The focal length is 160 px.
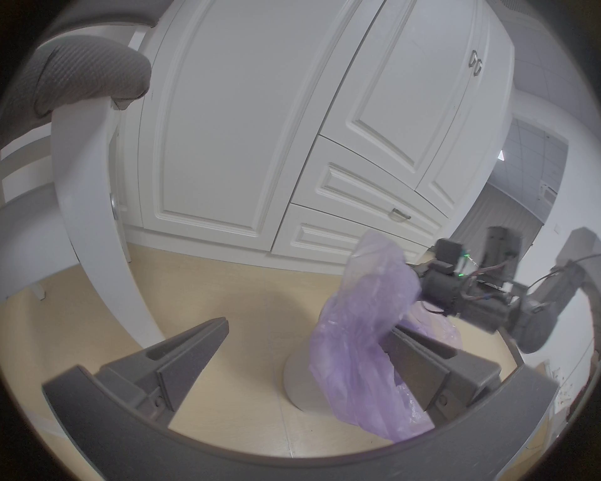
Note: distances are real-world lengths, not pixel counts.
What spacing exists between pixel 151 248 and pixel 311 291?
57.1 centimetres

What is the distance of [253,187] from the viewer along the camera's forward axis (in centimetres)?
37.8

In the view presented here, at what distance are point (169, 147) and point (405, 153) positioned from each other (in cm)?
61.5

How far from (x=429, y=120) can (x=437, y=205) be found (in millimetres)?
366

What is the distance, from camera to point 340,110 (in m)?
0.30

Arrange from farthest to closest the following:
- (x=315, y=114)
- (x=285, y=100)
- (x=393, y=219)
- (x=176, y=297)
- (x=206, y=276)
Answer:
(x=393, y=219), (x=206, y=276), (x=176, y=297), (x=315, y=114), (x=285, y=100)

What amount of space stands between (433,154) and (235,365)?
2.700ft

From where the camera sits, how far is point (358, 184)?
16.86 inches

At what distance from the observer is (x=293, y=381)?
25.0 centimetres

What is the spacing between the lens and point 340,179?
409 millimetres

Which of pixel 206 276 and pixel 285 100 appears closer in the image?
pixel 285 100

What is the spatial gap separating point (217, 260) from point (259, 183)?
0.989 ft

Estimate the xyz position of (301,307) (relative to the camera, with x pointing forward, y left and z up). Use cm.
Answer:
(49.6, -0.3, -21.1)

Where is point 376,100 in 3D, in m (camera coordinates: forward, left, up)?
(0.291, -0.183, 0.339)

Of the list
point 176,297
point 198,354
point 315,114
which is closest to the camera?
point 198,354

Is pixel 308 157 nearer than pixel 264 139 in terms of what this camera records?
No

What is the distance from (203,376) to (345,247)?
559 mm

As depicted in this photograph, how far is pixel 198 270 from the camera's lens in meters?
0.45

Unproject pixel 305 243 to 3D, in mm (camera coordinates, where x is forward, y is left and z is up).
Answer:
(527, -16, -8)

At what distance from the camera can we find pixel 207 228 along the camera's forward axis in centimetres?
41.5

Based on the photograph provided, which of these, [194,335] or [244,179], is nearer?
[194,335]

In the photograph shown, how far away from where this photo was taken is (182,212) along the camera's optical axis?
0.37 m

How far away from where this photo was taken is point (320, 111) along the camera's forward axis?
29.7 centimetres
